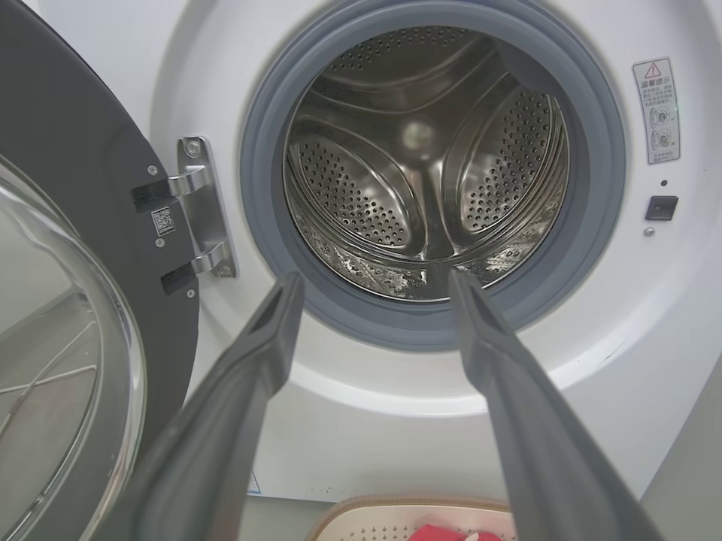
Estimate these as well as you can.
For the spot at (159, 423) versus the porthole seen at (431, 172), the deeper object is the porthole seen at (431, 172).
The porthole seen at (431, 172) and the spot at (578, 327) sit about 17.1 inches from each other.
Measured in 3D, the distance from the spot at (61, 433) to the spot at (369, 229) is 23.7 inches.
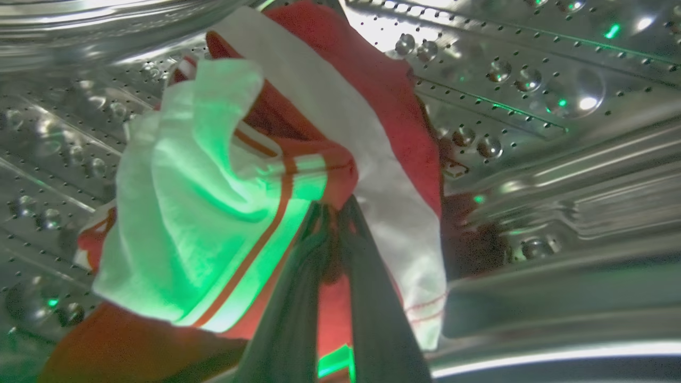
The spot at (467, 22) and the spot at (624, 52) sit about 5.7 inches from each other.
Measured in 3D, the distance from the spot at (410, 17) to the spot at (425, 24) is 0.8 inches.
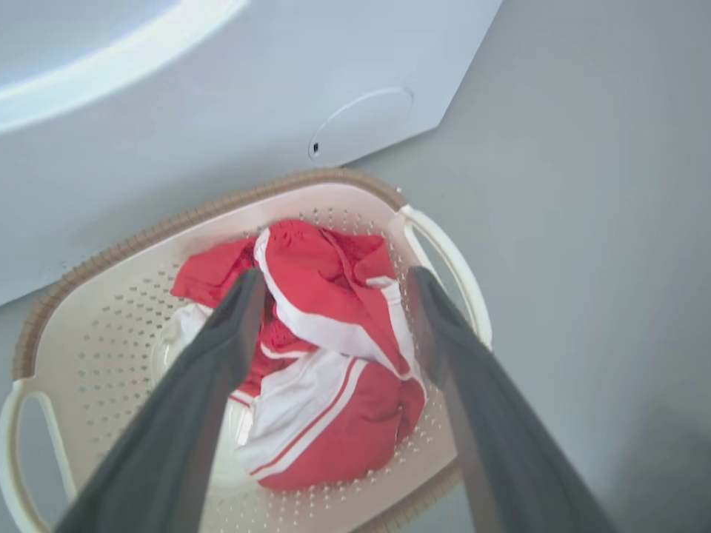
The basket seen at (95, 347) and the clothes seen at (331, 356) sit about 7.1 inches from each other.
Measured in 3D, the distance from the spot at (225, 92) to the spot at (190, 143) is 2.1 inches.
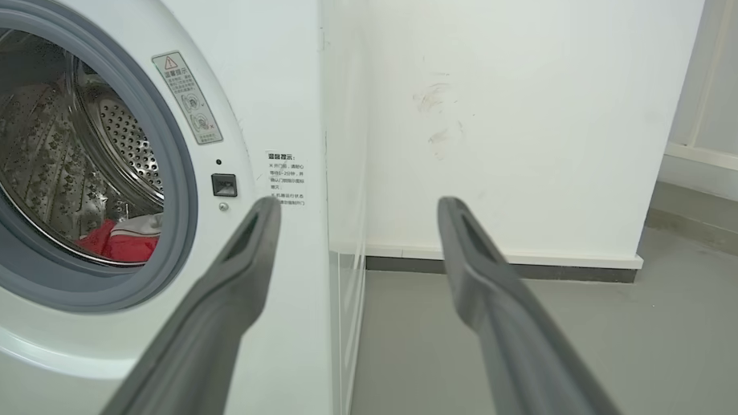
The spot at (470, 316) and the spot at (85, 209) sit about 31.2 inches from each other.
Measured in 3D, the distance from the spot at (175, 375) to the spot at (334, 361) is 16.0 inches.
